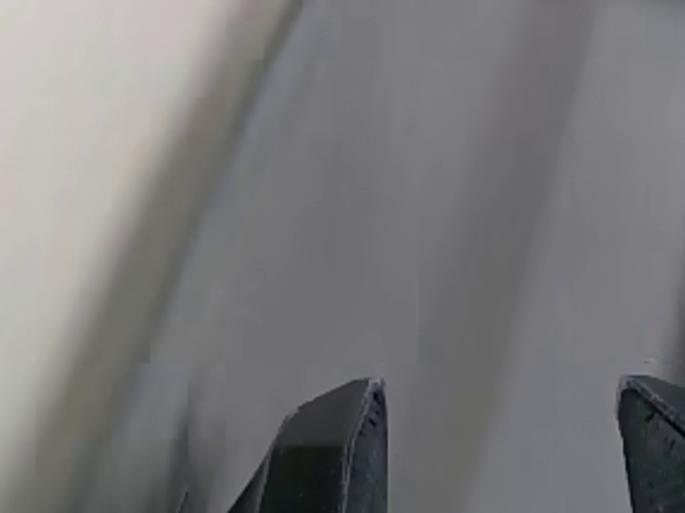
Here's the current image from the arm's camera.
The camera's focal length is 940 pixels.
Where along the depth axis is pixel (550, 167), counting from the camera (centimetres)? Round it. 17 centimetres from the camera.
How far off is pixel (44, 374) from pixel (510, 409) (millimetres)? That's roughly 76 millimetres.
